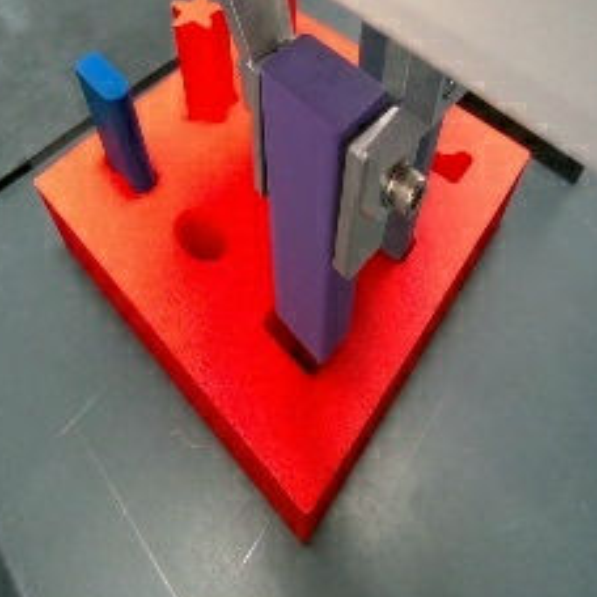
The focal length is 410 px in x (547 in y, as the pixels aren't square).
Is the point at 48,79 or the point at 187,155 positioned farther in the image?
the point at 48,79

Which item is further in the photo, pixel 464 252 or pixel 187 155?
pixel 187 155

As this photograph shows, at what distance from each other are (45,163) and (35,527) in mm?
225

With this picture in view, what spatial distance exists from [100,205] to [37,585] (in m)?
0.157

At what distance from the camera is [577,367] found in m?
0.259

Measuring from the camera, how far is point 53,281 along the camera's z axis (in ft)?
0.921

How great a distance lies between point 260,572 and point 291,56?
17.9 centimetres

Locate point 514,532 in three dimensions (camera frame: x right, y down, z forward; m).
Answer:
(0.113, 0.092, 0.215)

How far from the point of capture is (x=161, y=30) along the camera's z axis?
38.0 cm

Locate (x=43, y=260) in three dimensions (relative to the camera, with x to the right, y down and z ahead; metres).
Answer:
(-0.184, -0.021, 0.289)

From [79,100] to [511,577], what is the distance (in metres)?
0.399

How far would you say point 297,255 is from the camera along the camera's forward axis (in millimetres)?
161

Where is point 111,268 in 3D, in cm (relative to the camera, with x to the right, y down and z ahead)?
(-10.4, -1.3, 22.4)

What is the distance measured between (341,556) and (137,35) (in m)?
0.364

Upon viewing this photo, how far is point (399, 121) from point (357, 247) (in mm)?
34

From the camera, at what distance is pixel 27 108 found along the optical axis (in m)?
0.323

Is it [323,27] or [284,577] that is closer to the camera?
[284,577]

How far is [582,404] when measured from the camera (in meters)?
0.248

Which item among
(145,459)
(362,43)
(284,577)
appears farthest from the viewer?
(145,459)

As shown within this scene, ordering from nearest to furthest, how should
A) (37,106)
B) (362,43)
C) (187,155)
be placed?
(362,43) < (187,155) < (37,106)

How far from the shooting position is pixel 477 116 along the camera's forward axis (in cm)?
36.0

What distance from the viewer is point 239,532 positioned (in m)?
0.213

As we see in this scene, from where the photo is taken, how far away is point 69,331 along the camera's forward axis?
0.864 feet
